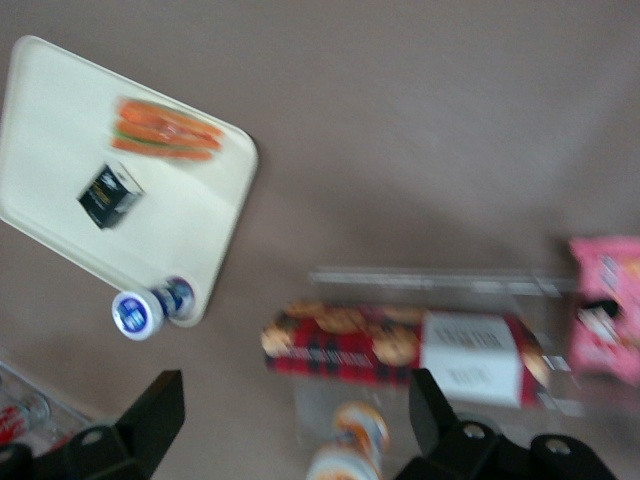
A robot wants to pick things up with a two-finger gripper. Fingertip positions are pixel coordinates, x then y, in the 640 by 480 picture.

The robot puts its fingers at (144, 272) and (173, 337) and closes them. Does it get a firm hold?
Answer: Yes

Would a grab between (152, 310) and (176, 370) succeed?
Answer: No

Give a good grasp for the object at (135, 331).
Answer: [[137, 278], [164, 337]]

